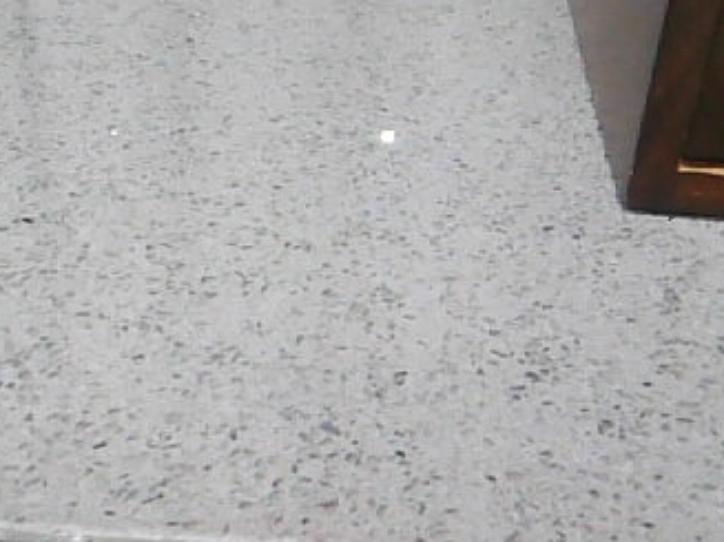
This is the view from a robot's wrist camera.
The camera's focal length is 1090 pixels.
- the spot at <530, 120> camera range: 33.1 centimeters.
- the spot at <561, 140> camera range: 31.9 centimeters.
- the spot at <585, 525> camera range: 18.9 centimeters.
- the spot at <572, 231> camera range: 27.3 centimeters.
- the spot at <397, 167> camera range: 30.0 centimeters.
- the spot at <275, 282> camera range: 24.9 centimeters.
